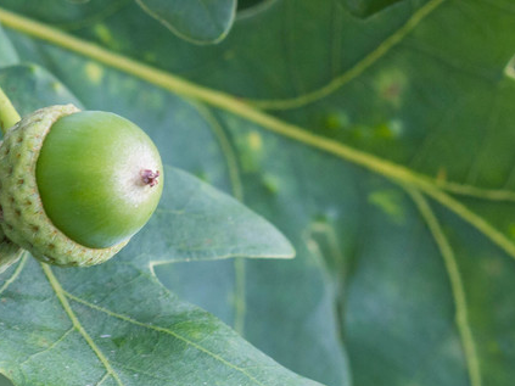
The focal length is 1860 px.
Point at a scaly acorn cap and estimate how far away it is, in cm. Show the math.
Position in the image: (27, 195)
Edges: (12, 127), (57, 264)
Span in the image = sqrt((57 - 12)^2 + (264 - 127)^2) = 144 px
True span ≈ 1.5 cm
Distance from the camera = focal length * true span / span in the image = 1860 * 1.5 / 144 = 19.4 cm
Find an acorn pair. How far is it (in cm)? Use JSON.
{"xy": [24, 194], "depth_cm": 19.4}
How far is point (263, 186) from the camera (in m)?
0.279
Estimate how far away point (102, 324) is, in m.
0.208
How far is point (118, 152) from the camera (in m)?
0.192
